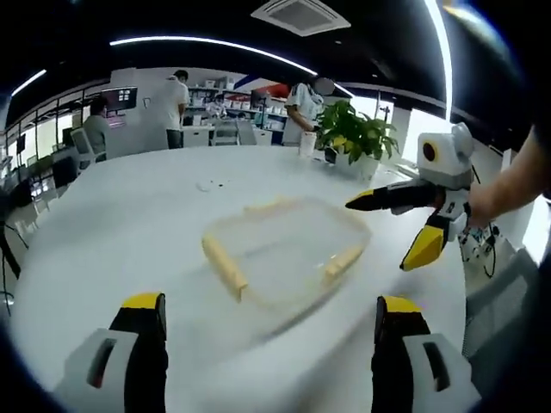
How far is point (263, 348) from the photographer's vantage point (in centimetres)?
13.0

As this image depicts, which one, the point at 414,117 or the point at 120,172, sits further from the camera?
the point at 414,117

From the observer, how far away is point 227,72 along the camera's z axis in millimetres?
4358

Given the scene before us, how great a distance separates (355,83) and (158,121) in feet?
17.832

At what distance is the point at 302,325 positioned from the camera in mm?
156

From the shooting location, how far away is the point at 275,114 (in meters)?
4.362

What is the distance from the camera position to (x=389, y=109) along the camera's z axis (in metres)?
1.632

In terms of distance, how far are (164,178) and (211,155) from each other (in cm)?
33.5

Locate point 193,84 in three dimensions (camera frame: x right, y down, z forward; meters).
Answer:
(-2.452, -3.966, 4.210)

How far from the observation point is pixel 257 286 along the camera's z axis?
0.196m

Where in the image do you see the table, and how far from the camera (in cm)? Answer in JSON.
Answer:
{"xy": [128, 232], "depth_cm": 22.8}

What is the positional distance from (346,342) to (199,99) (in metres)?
6.175

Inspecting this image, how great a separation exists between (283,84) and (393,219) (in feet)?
19.349

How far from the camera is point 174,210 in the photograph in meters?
0.308

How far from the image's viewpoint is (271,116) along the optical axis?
4.375 m

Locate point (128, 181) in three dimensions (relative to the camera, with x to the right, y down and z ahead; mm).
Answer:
(-413, -89, 398)

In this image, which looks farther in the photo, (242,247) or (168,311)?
(242,247)

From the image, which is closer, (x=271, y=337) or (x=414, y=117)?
(x=271, y=337)
